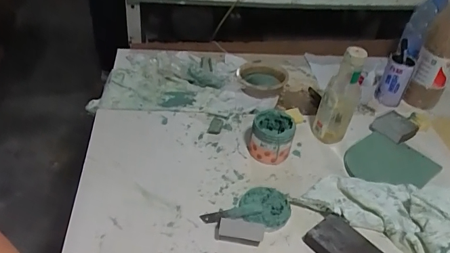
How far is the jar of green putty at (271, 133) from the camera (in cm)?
72.5
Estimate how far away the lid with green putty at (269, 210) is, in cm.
62.4
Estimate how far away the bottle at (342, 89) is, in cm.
73.6
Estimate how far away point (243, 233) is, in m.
0.578
